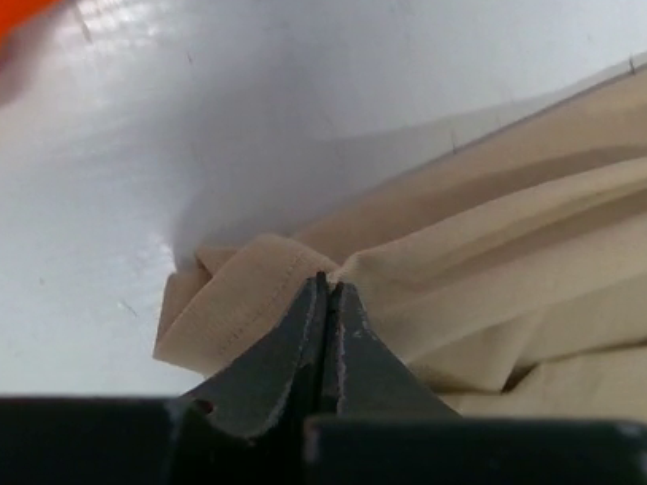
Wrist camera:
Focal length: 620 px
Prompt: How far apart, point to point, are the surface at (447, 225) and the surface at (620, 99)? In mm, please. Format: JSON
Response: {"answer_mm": 71}

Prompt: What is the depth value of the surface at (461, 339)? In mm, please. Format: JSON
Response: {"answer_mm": 211}

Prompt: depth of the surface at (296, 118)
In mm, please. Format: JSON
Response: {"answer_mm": 186}

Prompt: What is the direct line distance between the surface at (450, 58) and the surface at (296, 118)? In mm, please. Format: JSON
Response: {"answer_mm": 50}

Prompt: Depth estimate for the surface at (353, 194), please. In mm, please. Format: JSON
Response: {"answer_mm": 198}

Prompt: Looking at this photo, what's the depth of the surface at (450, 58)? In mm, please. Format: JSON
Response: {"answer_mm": 185}

